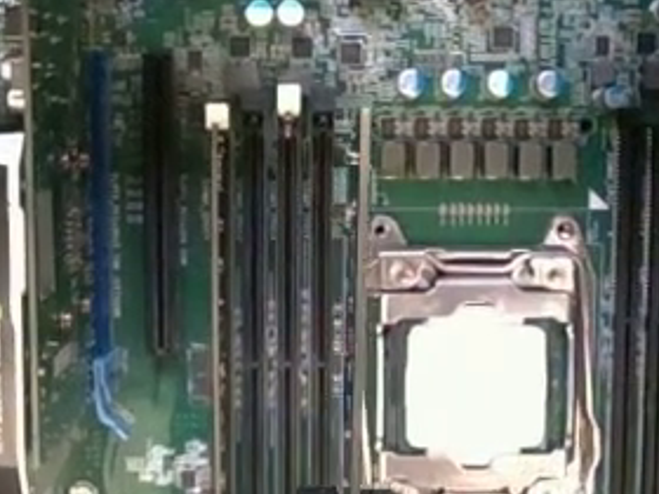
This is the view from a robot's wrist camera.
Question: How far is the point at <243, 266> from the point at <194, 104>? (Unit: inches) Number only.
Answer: 2.0

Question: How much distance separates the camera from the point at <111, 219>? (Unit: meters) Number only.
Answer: 0.279

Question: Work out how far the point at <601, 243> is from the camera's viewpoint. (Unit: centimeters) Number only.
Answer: 29.1

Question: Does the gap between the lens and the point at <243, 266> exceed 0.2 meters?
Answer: yep

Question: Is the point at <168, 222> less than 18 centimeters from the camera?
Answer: nope

